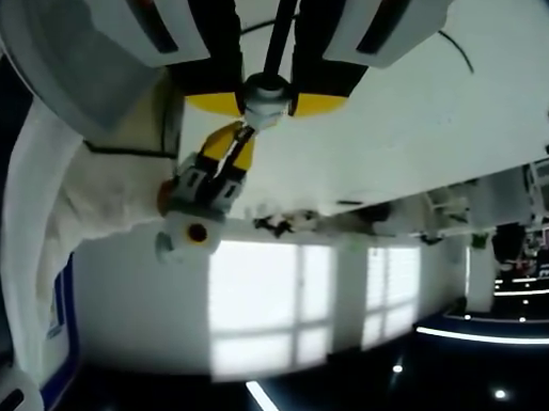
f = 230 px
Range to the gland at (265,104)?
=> about 10 cm
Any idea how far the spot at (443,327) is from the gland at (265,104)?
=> about 543 cm
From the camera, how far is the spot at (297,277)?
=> about 267 cm
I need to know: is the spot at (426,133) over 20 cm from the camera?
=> yep
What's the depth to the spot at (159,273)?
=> about 207 cm
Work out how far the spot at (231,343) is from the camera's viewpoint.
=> about 219 cm
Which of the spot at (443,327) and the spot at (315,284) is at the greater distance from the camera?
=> the spot at (443,327)
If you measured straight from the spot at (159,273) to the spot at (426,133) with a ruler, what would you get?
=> about 244 cm
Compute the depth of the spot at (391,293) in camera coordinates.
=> about 321 cm
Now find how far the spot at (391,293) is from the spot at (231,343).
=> about 266 cm
